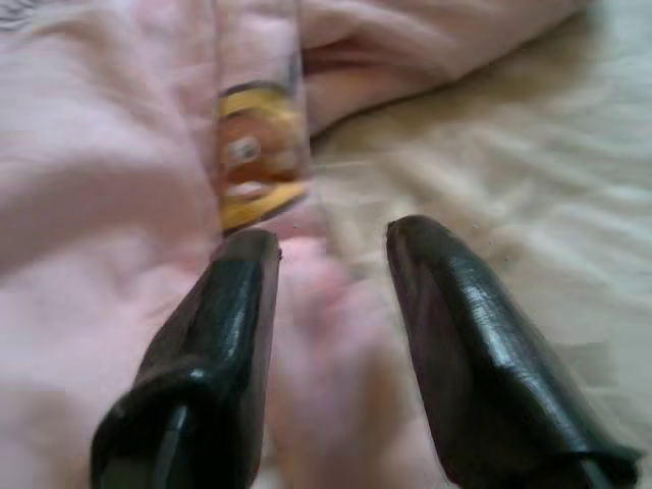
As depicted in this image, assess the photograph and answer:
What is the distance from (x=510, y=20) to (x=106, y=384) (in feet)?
0.943

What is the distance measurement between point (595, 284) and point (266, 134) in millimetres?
167

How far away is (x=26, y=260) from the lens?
13.8 centimetres

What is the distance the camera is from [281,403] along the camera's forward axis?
111 mm

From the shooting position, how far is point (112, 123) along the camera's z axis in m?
0.170

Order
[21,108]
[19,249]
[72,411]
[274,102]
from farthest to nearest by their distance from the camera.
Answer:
[274,102] > [21,108] > [19,249] > [72,411]

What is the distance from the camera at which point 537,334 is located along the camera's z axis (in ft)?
0.201

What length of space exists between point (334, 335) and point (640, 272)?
0.508 ft

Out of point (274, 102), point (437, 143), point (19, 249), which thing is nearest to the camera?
point (19, 249)

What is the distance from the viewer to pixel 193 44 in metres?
0.209

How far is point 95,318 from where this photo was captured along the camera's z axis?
0.427 feet

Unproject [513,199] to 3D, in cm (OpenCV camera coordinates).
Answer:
(9.9, -2.2, 21.1)

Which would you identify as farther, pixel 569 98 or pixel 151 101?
pixel 569 98

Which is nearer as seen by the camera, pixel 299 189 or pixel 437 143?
pixel 299 189

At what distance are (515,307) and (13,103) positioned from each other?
0.202 meters

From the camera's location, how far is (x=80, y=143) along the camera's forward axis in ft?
0.523

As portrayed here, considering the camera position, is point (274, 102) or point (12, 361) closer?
point (12, 361)

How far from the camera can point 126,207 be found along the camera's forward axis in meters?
0.159

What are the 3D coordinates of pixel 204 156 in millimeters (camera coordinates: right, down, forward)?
(-55, -39, 188)

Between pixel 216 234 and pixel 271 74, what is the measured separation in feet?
0.294

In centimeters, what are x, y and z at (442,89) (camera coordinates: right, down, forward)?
(7.6, -9.8, 26.1)

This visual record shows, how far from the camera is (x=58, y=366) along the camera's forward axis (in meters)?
0.117

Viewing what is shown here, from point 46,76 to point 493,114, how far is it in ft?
0.782
